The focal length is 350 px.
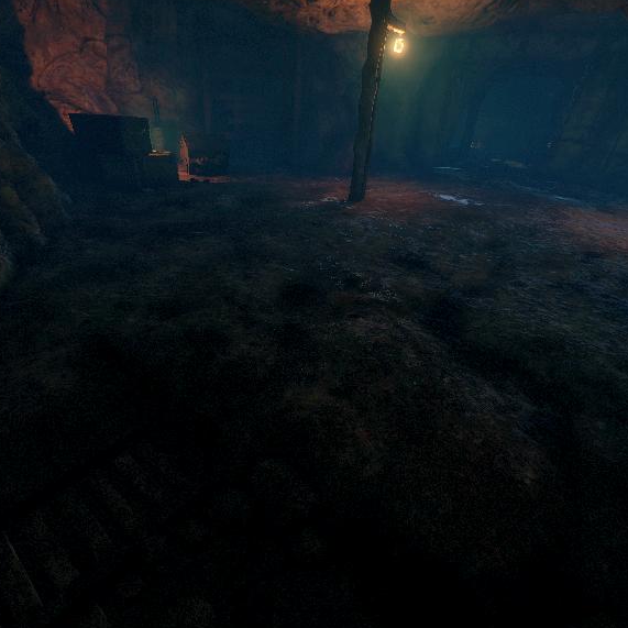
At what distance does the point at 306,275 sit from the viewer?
17.1 ft

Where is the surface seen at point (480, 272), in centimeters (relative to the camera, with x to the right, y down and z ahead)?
(273, -69, 595)

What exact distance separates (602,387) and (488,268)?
3.00 m

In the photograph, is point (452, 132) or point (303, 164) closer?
point (303, 164)

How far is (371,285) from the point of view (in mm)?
5087

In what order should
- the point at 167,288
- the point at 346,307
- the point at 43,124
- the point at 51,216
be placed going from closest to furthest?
1. the point at 346,307
2. the point at 167,288
3. the point at 51,216
4. the point at 43,124

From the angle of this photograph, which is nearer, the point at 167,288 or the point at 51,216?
the point at 167,288

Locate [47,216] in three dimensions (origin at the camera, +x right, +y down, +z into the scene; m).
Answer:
(-4.87, -1.79, 6.29)

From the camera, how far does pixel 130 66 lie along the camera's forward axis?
41.3ft

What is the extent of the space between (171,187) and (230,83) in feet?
25.0

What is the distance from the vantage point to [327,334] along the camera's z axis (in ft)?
12.0

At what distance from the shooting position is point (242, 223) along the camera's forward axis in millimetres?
7376

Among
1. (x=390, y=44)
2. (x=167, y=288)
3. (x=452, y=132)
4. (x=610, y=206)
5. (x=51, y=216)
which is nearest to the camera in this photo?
(x=167, y=288)

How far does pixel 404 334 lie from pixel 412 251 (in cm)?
329

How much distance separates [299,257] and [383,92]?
44.2 ft

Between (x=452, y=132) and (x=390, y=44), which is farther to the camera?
(x=452, y=132)

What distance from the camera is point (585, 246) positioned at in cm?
767

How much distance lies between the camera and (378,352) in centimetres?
344

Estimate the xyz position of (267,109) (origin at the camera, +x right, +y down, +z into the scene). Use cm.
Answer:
(-186, -811, 1414)

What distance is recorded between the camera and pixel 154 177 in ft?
33.8

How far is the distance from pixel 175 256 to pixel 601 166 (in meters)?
17.7

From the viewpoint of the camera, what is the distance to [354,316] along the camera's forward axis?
4.08m

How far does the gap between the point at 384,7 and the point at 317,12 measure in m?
2.82
